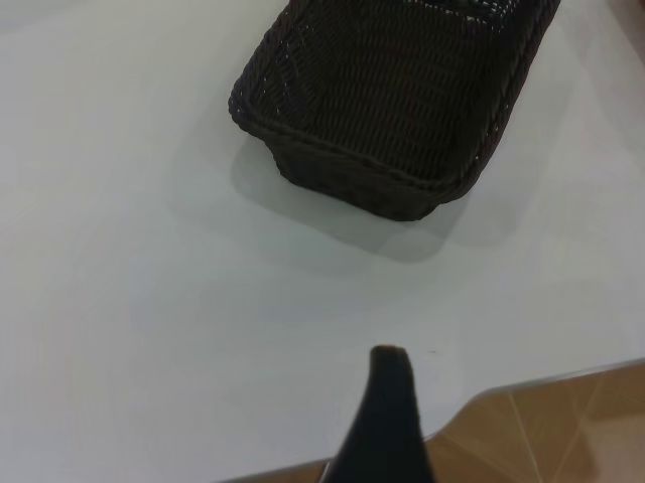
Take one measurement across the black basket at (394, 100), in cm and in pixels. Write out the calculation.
Actual size ≈ 20.4 cm
Edge pixels: (272, 24), (505, 126)
Apparent size = √((505 - 272)² + (126 - 24)²) = 254 px
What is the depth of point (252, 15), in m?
0.65
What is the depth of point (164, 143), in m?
0.58
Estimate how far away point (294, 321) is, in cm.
49.9
